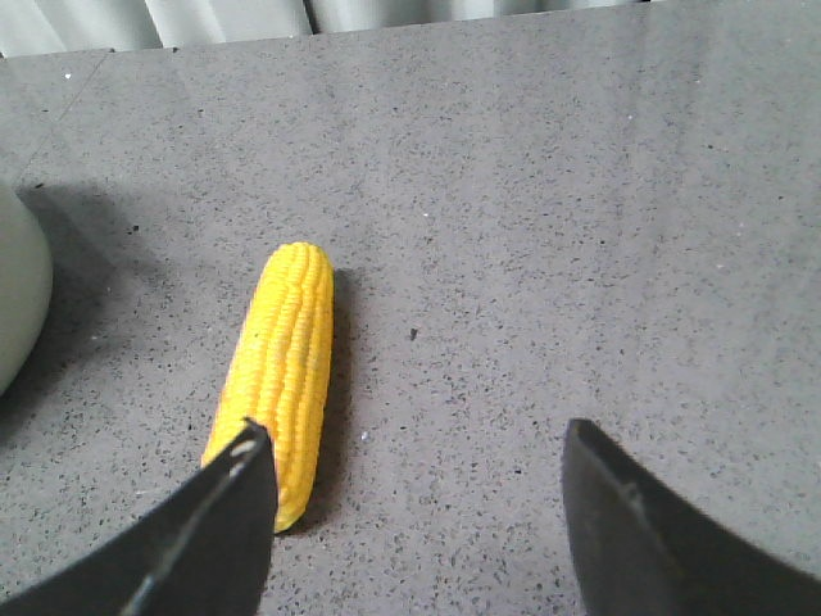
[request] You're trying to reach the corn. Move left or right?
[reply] Going by the photo, left.
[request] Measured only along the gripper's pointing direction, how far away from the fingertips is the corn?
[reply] About 0.154 metres along the axis.
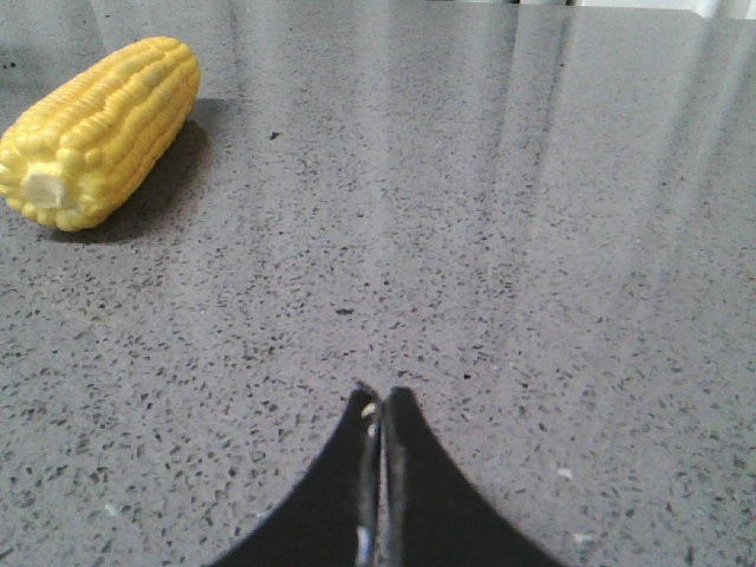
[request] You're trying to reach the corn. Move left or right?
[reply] Going by the photo, left.
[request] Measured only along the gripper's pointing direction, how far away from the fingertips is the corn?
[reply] About 0.123 metres along the axis.
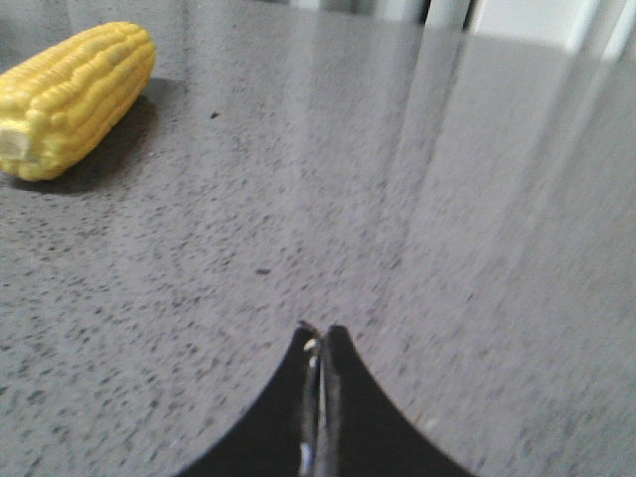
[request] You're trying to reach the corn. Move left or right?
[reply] Going by the photo, left.
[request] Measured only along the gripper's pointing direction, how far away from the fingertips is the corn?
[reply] About 0.128 metres along the axis.
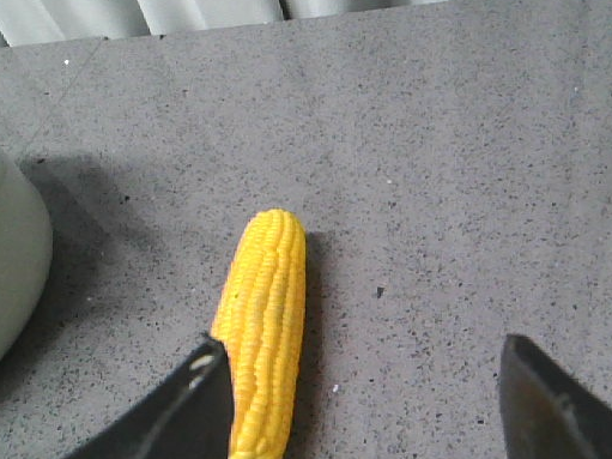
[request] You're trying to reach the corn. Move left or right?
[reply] Going by the photo, left.
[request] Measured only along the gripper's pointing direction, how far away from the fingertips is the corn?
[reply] About 0.163 metres along the axis.
